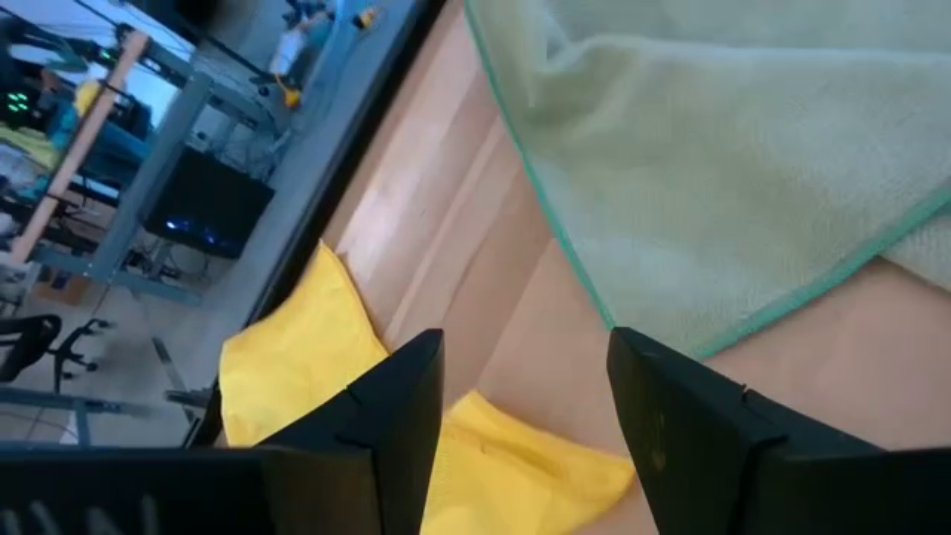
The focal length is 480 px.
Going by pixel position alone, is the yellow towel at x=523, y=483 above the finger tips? No
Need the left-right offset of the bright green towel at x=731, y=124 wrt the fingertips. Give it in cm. Right: 11.0 centimetres
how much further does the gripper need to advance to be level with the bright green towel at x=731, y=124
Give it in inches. About 5.6 inches
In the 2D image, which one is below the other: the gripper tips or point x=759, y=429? Point x=759, y=429
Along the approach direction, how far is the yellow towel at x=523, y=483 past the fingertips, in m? About 0.073 metres
